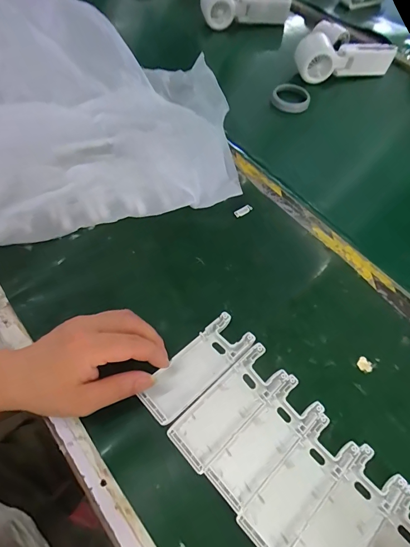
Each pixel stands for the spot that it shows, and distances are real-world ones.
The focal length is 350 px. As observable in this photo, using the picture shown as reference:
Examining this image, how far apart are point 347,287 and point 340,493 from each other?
7.32 inches

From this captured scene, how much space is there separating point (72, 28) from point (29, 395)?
0.530 m

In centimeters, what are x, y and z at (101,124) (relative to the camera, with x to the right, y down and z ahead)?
(-11.7, -16.9, 39.4)

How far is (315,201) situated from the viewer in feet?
3.565

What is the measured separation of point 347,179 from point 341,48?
51.4 centimetres

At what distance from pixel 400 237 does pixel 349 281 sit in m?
0.884

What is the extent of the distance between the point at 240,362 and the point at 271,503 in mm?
105

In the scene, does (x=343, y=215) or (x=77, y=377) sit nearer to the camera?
(x=77, y=377)

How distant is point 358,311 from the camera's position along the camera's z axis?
0.347m

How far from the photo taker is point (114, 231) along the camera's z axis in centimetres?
37.3

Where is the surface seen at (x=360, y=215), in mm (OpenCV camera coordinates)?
(488, -181, 1094)

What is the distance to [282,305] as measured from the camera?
340mm

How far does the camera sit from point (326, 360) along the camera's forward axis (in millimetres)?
321

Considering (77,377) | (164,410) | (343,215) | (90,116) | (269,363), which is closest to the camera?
(77,377)

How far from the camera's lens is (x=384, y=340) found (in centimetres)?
33.6

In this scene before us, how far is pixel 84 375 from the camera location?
9.77 inches

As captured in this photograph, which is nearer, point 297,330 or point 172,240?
point 297,330

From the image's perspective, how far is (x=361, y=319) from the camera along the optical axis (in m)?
0.344

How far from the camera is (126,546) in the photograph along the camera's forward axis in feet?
0.797

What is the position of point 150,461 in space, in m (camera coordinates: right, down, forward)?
(-0.044, 0.150, 0.277)

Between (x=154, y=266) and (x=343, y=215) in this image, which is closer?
(x=154, y=266)

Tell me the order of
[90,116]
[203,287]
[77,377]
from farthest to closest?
[90,116]
[203,287]
[77,377]

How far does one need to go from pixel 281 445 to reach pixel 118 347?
0.153 meters
